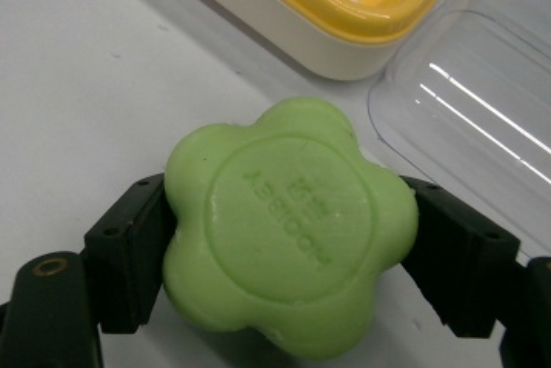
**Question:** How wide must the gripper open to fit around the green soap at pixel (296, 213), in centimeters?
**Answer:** 5.5

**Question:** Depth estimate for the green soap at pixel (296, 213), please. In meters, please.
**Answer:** 0.068

